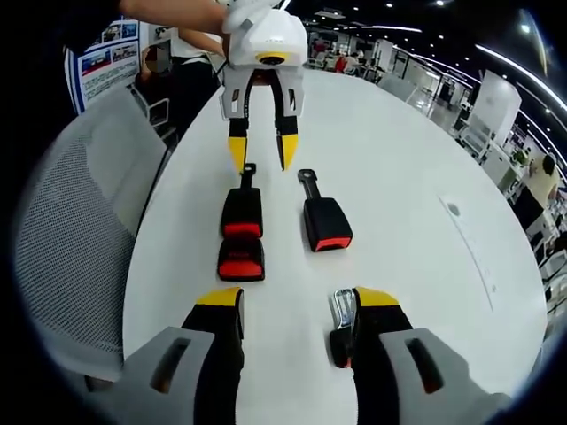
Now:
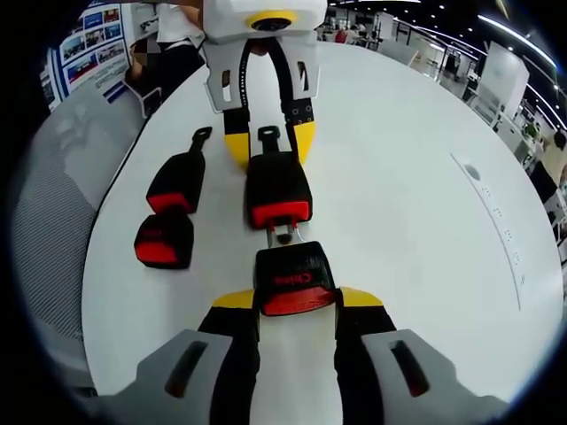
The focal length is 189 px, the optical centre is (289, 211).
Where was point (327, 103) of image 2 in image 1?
[345, 150]
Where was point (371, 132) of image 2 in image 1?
[380, 180]
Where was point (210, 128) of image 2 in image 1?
[253, 164]
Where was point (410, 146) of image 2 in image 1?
[408, 191]
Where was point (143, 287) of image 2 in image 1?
hidden
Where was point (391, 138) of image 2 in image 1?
[394, 185]
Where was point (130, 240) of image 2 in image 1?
[192, 258]
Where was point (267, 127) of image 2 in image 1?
[304, 171]
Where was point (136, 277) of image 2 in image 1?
[205, 290]
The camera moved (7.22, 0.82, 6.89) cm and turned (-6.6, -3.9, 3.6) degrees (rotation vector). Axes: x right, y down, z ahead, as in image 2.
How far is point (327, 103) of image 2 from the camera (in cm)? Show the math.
In image 1: (345, 150)
Lens distortion: too large to triangulate
Depth by eye: about 29.9 cm
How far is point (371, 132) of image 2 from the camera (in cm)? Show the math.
In image 1: (380, 180)
Lens distortion: too large to triangulate
Depth by eye: about 24.9 cm
